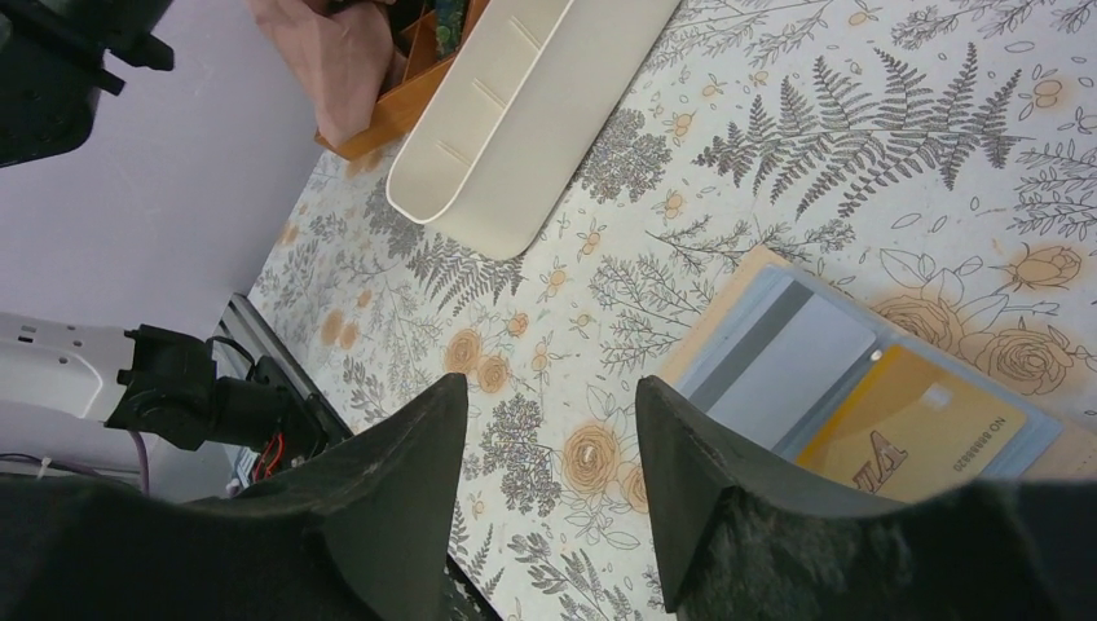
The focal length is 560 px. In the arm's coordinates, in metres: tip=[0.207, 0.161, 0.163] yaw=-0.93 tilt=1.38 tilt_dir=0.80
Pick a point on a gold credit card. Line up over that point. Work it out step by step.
Gold credit card: pixel (912, 436)
Going straight down, the gripper lands at: (769, 469)
Offset right in the picture ≈ 0.062 m
Offset up in the picture ≈ 0.003 m
Picture right, in the arm's axes = (cos(yaw), sin(yaw)) = (cos(-0.93), sin(-0.93)) = (0.598, -0.802)
Picture up, in the arm's axes = (-sin(yaw), cos(yaw)) = (0.802, 0.598)
Move = offset right × picture right + offset up × picture up = 0.062 × (0.598, -0.802) + 0.003 × (0.802, 0.598) = (0.039, -0.048) m
Goal = tip + move = (0.207, 0.161) + (0.039, -0.048) = (0.246, 0.113) m
Length of the move = √(0.039² + (-0.048)²) = 0.062 m
Lined up before moving (within 0.02 m)? 0.062 ≥ 0.02, so no
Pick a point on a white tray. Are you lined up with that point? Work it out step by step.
White tray: pixel (554, 52)
Going straight down, the gripper lands at: (769, 469)
Offset right in the picture ≈ -0.064 m
Offset up in the picture ≈ 0.256 m
Picture right, in the arm's axes = (cos(yaw), sin(yaw)) = (cos(-0.93), sin(-0.93)) = (0.598, -0.802)
Picture up, in the arm's axes = (-sin(yaw), cos(yaw)) = (0.802, 0.598)
Move = offset right × picture right + offset up × picture up = -0.064 × (0.598, -0.802) + 0.256 × (0.802, 0.598) = (0.167, 0.204) m
Goal = tip + move = (0.207, 0.161) + (0.167, 0.204) = (0.374, 0.365) m
Length of the move = √(0.167² + 0.204²) = 0.264 m
Lined up (within 0.02 m)? 0.264 ≥ 0.02, so no
